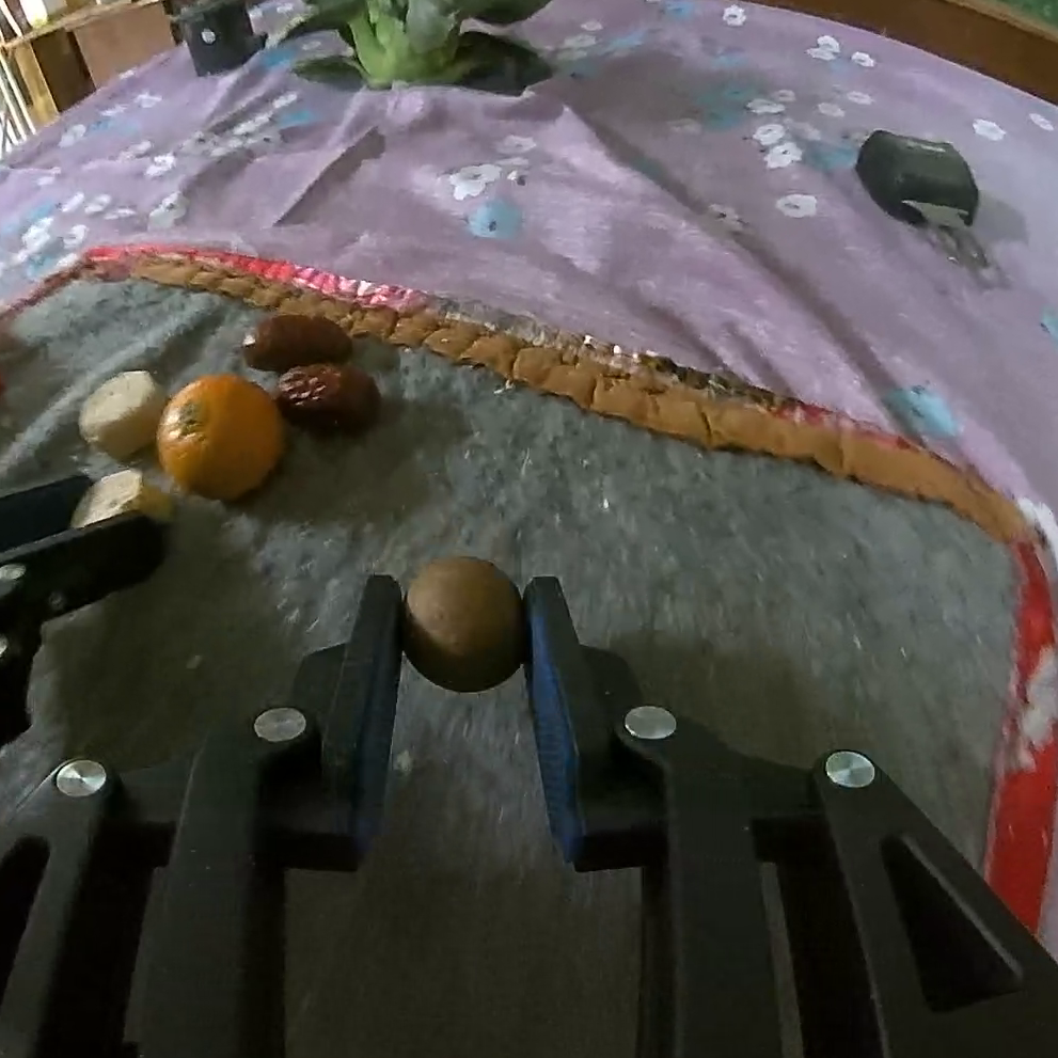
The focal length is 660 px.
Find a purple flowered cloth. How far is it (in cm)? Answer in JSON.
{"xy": [600, 220], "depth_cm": 21.8}
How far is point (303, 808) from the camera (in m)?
0.065
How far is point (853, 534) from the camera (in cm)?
13.5
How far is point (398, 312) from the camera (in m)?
0.202
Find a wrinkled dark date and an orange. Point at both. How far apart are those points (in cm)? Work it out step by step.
Wrinkled dark date: at (291, 341), depth ≈ 18.8 cm
Orange: at (220, 431), depth ≈ 15.6 cm
Gap across the image ≈ 2.9 cm
Depth gap = 18.8 − 15.6 = 3.2 cm
Total distance = √(gap across the image² + depth gap²) = √(2.9² + 3.2²) = 4.3 cm
